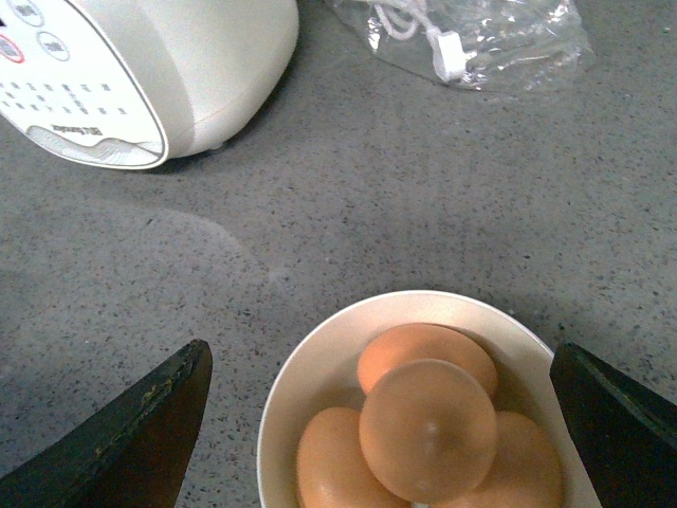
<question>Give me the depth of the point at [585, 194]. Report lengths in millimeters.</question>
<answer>About 245 millimetres</answer>
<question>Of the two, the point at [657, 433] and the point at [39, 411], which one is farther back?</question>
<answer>The point at [39, 411]</answer>
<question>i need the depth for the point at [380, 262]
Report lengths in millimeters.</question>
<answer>About 246 millimetres</answer>
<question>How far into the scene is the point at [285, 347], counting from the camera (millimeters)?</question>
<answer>About 229 millimetres</answer>
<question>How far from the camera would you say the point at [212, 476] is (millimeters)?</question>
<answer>About 200 millimetres</answer>
